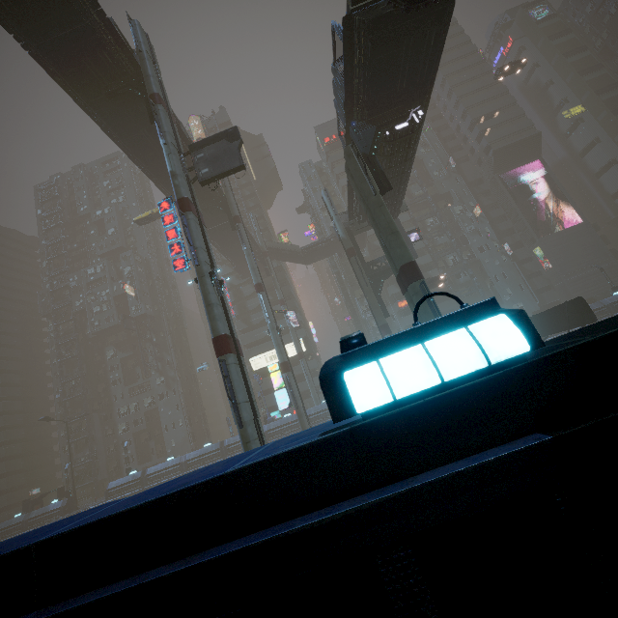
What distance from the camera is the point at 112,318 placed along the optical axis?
205 feet

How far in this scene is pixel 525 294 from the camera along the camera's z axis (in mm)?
53688

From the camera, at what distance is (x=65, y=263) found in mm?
67500

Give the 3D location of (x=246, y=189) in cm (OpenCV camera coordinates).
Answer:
(-1332, -2550, 6606)

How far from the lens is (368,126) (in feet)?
61.7

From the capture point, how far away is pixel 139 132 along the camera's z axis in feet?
90.0

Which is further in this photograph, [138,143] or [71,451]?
[71,451]

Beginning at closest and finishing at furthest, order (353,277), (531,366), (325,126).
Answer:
(531,366) < (353,277) < (325,126)

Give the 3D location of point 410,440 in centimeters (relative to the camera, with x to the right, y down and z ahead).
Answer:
(59, 76, 178)

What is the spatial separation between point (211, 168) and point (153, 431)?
186 ft

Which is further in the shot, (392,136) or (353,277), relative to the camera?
(353,277)

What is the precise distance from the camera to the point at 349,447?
1.81 metres

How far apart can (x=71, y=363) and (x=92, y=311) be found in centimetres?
1216

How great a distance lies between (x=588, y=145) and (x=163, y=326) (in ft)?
329

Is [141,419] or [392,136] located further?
[141,419]

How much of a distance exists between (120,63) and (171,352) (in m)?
49.8

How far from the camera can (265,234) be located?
64.2m

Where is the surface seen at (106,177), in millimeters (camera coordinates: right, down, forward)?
(-49633, -32339, 75812)

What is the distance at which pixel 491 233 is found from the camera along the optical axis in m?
57.3

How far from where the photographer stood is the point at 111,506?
245 centimetres

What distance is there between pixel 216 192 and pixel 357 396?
40.5m

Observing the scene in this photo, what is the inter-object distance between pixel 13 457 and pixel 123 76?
257ft

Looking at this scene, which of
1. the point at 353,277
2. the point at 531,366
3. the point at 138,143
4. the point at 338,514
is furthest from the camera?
the point at 353,277
